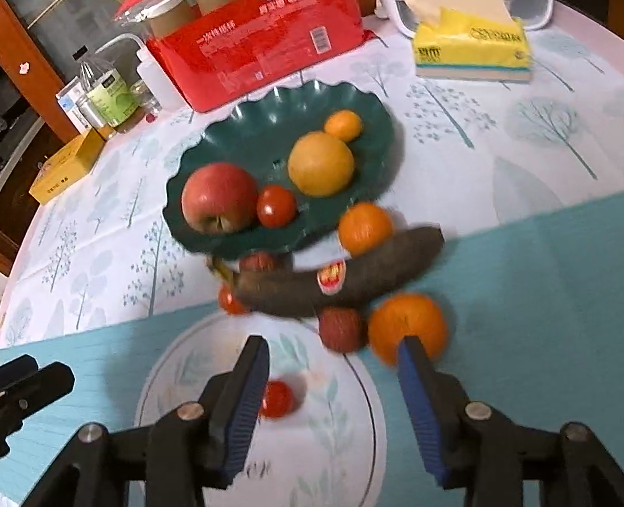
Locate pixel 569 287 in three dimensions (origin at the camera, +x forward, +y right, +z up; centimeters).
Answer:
(18.7, 17.2, -2.3)

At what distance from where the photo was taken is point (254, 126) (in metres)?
0.390

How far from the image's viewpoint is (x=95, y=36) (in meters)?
0.502

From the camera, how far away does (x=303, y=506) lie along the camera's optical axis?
0.174 metres

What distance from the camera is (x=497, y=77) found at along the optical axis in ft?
1.024

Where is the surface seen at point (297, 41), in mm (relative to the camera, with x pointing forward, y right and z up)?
(414, -23, 289)

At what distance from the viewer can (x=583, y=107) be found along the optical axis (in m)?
0.259

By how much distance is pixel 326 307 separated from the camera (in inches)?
8.59

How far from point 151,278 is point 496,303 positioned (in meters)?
0.307

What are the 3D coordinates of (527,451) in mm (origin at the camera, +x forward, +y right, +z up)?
(61, 50, -47)

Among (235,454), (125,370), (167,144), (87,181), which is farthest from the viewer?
(87,181)

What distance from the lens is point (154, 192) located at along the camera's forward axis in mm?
409

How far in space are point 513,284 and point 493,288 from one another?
0.015 meters

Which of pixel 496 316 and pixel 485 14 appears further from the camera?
pixel 485 14

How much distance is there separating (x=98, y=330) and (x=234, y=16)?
40.0 centimetres

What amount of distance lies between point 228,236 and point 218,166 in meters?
0.063

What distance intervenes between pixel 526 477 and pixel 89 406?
13.93 inches

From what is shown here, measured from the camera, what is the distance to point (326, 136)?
0.269 metres

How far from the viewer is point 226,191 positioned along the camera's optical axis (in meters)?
0.268

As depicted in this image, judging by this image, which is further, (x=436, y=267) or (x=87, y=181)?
(x=87, y=181)

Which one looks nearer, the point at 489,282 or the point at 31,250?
the point at 489,282

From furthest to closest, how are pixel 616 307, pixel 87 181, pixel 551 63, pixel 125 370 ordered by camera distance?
pixel 87 181
pixel 551 63
pixel 125 370
pixel 616 307

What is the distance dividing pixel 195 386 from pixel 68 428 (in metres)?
0.182
